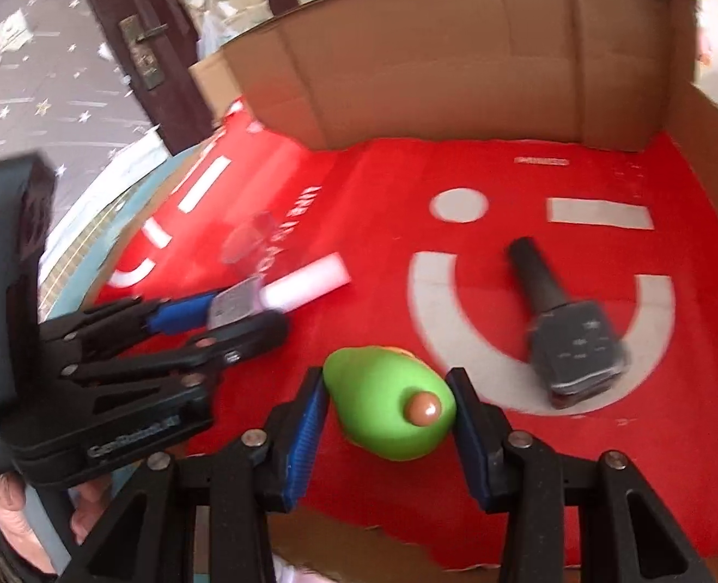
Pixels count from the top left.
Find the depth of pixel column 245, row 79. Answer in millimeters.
244 millimeters
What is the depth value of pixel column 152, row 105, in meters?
0.711 meters
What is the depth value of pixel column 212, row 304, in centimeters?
17.3 centimeters
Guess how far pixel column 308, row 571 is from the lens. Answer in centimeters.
6.7 centimeters
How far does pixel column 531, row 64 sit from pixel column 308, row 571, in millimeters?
275 millimeters
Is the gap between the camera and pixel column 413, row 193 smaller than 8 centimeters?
No
